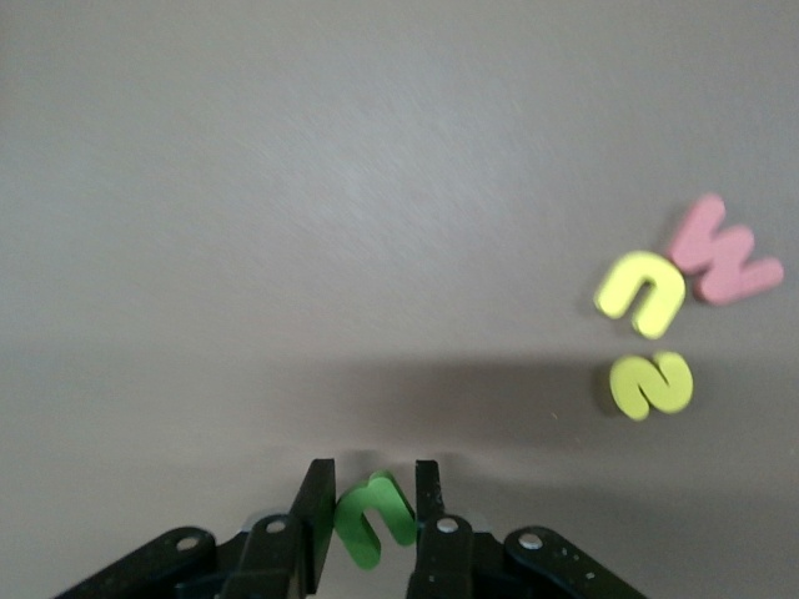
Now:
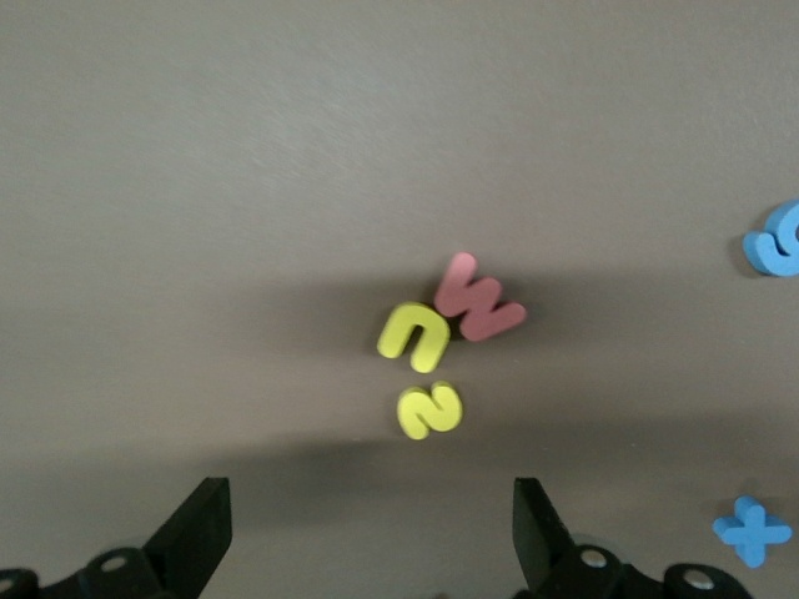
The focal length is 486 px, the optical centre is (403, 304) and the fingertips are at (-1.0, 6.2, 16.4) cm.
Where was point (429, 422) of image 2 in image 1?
[651, 397]
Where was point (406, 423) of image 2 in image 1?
[621, 396]
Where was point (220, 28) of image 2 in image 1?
out of view
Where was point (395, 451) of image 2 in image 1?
[603, 432]
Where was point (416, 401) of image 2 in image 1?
[636, 369]
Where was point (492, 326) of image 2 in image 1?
[740, 283]
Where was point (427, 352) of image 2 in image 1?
[657, 313]
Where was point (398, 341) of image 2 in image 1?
[623, 296]
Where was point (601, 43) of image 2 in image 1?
out of view
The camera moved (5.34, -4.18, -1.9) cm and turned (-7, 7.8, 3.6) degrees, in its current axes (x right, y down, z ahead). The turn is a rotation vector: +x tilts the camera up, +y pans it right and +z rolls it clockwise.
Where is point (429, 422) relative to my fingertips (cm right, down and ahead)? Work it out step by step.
Match in image 1: (651, 397)
Lens distortion: small
Corrected for the turn = (651, 397) rotated by (7, -7.8, -3.6) degrees = (573, 320)
Parallax in x = 573 − 429 = 144 px
Pixels from centre = 573 − 403 = 170 px
Depth = (focal length × move right − pixels from centre × move ahead) ÷ parallax = (486 × 5.34 − 170 × (-1.9)) ÷ 144 = (2595.24 − (-323)) ÷ 144 = 2918.24 ÷ 144 = 20.3 cm
Right of the camera = (x − centre x) × depth ÷ focal length = (429 − 403) × 20.3 ÷ 486 = 1.1 cm
Down from the camera = (y − centre y) × depth ÷ focal length = (422 − 304) × 20.3 ÷ 486 = 4.9 cm
From the fingertips = (right, down, depth) − fingertips = (1.1, 4.9, 20.3) − (-1.0, 6.2, 16.4) = (2.1, -1.3, 3.9) cm
Between the fingers? no
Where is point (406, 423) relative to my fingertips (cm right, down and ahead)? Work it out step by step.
Match in image 1: (621, 396)
Lens distortion: small
Corrected for the turn = (621, 396) rotated by (7, -7.8, -3.6) degrees = (546, 322)
Parallax in x = 546 − 406 = 140 px
Pixels from centre = 546 − 403 = 143 px
Depth = (focal length × move right − pixels from centre × move ahead) ÷ parallax = (486 × 5.34 − 143 × (-1.9)) ÷ 140 = (2595.24 − (-271.7)) ÷ 140 = 2866.94 ÷ 140 = 20.5 cm
Right of the camera = (x − centre x) × depth ÷ focal length = (406 − 403) × 20.5 ÷ 486 = 0.1 cm
Down from the camera = (y − centre y) × depth ÷ focal length = (423 − 304) × 20.5 ÷ 486 = 5.0 cm
From the fingertips = (right, down, depth) − fingertips = (0.1, 5.0, 20.5) − (-1.0, 6.2, 16.4) = (1.1, -1.2, 4.1) cm
Between the fingers? no
